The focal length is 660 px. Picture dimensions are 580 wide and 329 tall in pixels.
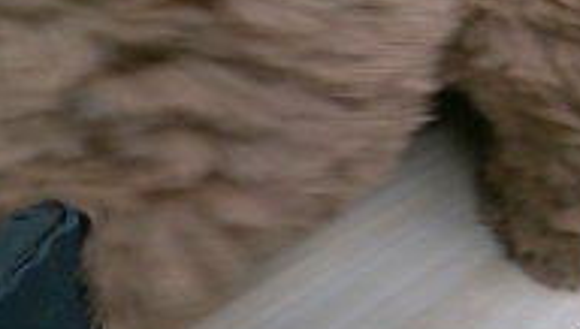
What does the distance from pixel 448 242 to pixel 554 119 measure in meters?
0.051

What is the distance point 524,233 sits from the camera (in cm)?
18.1

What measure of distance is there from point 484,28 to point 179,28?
8.6cm

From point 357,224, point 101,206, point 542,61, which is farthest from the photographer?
point 357,224

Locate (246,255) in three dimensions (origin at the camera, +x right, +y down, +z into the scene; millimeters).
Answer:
(-7, 15, 111)

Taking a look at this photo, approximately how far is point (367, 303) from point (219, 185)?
82 millimetres

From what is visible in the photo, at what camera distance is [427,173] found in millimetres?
206

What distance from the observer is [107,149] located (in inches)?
3.69

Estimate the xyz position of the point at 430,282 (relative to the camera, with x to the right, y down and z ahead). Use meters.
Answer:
(0.039, 0.033, 0.181)

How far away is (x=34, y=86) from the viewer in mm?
94

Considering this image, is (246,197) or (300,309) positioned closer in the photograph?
(246,197)

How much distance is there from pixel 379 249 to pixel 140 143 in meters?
0.101

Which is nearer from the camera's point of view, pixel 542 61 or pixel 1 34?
pixel 1 34

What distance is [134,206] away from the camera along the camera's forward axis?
0.315 ft

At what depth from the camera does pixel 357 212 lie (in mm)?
192

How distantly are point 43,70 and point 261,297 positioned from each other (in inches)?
3.73

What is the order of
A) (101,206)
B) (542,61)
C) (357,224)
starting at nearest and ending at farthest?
(101,206) → (542,61) → (357,224)

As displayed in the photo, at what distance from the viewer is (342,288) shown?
17.5 centimetres

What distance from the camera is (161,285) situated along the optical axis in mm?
99

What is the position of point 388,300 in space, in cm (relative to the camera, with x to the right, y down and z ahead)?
(2.6, 3.7, 17.5)

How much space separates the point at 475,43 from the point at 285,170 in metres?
0.071

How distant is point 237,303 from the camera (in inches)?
6.63
